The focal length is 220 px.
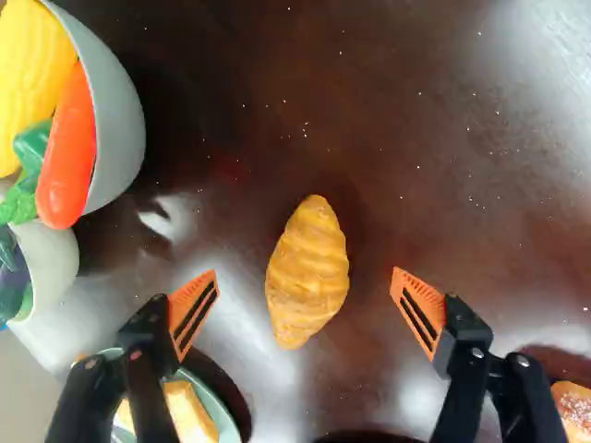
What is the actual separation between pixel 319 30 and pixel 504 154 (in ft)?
0.508

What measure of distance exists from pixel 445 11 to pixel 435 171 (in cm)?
10.0

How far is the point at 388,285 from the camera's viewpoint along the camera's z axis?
195 mm

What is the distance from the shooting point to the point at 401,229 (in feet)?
0.588

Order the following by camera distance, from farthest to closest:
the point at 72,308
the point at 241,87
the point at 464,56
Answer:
the point at 72,308
the point at 241,87
the point at 464,56

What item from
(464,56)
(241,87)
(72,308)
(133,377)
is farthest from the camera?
(72,308)

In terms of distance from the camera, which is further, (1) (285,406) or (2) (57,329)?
(2) (57,329)

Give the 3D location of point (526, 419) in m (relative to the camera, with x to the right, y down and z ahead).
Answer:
(0.083, 0.071, 0.077)

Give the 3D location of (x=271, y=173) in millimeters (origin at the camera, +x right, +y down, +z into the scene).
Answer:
(-29, -50, 190)

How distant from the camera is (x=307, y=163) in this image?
0.594 ft

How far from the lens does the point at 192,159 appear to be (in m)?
0.203

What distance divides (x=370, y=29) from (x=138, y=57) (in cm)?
19.6

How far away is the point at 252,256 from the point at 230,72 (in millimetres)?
158

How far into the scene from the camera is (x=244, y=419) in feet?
0.951

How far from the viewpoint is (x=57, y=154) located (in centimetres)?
12.4

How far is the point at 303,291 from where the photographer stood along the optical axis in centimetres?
16.3

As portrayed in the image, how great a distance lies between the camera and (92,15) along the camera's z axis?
0.604ft

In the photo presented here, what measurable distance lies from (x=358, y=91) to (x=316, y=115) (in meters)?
0.034

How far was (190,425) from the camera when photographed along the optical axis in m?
0.264

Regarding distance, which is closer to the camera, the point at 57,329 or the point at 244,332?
the point at 244,332

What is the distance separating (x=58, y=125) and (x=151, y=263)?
0.517ft

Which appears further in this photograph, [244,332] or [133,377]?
[244,332]

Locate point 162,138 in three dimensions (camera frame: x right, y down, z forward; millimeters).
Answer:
(-132, -87, 203)
